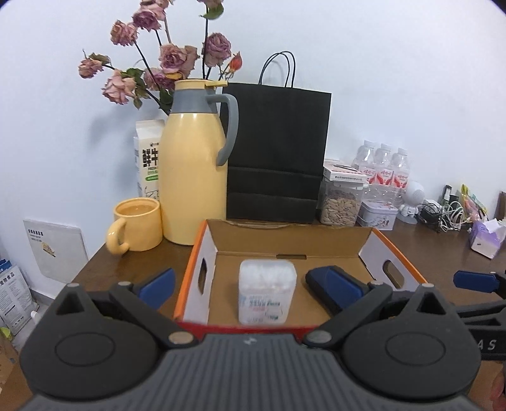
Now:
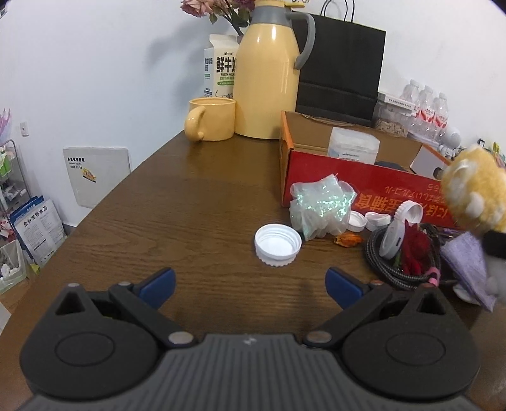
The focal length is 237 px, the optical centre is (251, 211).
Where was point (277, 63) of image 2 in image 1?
[197, 162]
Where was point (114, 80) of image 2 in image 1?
[62, 158]
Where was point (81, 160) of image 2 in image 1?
[40, 233]
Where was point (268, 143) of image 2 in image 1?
hidden
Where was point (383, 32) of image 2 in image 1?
[329, 95]
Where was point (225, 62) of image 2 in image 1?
[151, 155]
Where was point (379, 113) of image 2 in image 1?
[326, 190]
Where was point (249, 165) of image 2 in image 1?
hidden
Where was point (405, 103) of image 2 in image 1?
[355, 177]
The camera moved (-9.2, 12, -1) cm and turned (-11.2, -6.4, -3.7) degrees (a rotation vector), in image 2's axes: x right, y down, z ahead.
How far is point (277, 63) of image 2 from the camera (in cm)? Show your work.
In image 1: (197, 162)
Lens distortion: too large to triangulate
Estimated depth ≈ 39.2 cm
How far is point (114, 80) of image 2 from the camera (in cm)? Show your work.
In image 1: (62, 158)
Lens distortion: too large to triangulate
Estimated depth ≈ 66.6 cm
